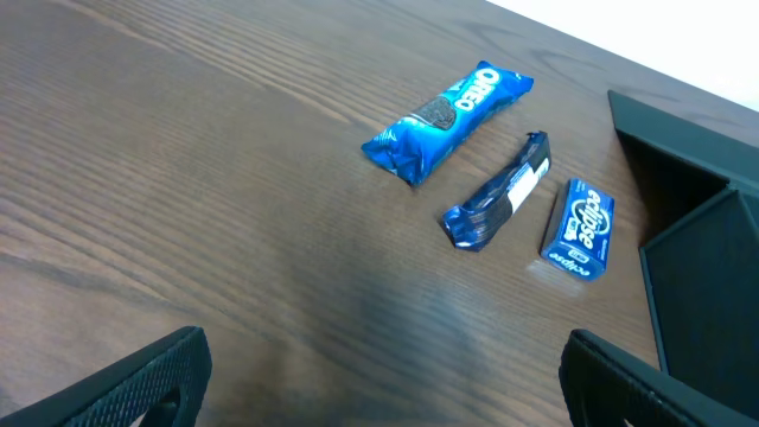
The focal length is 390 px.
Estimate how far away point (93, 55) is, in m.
0.29
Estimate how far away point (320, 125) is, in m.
0.30
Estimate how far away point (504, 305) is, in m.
0.25
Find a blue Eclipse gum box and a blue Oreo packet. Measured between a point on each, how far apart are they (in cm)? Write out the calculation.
Blue Eclipse gum box: at (578, 233), depth ≈ 26.8 cm
Blue Oreo packet: at (418, 142), depth ≈ 26.0 cm
Difference in the image plane ≈ 12.8 cm
Depth difference = 26.8 - 26.0 = 0.8 cm
Straight-line distance = √(difference in the image plane² + depth difference²) = √(12.8² + 0.8²) = 12.8 cm
